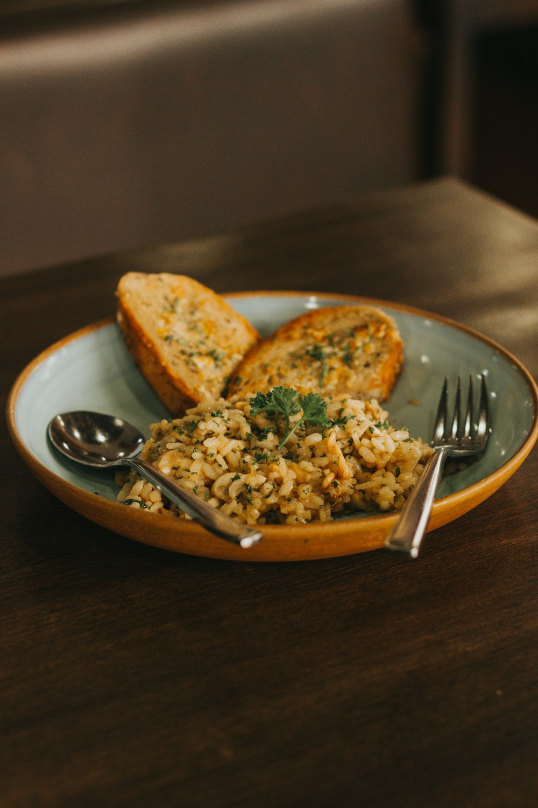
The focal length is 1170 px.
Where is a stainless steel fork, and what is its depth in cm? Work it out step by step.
Location: (433, 468)
Edge pixels: (399, 550), (483, 377)
Size in pixels = √((483 - 399)² + (550 - 377)²) = 192 px
Physical size ≈ 10.0 cm
Depth = focal length × physical size / size in pixels = 1170 × 10.0 / 192 = 60.9 cm
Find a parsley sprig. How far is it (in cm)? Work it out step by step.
Location: (290, 408)
Edge pixels: (251, 401), (330, 420)
Size in pixels = √((330 - 251)² + (420 - 401)²) = 81 px
Physical size ≈ 4.4 cm
Depth = focal length × physical size / size in pixels = 1170 × 4.4 / 81 = 63.6 cm
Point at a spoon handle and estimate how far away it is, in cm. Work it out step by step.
Location: (198, 506)
Edge pixels: (125, 459), (256, 543)
Size in pixels = √((256 - 125)² + (543 - 459)²) = 156 px
Physical size ≈ 7.4 cm
Depth = focal length × physical size / size in pixels = 1170 × 7.4 / 156 = 55.5 cm
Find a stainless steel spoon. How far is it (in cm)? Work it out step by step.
Location: (124, 450)
Edge pixels: (56, 416), (256, 542)
Size in pixels = √((256 - 56)² + (542 - 416)²) = 236 px
Physical size ≈ 13.3 cm
Depth = focal length × physical size / size in pixels = 1170 × 13.3 / 236 = 65.9 cm
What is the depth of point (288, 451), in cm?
62.0
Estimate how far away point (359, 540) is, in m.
0.55
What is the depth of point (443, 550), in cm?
60.5
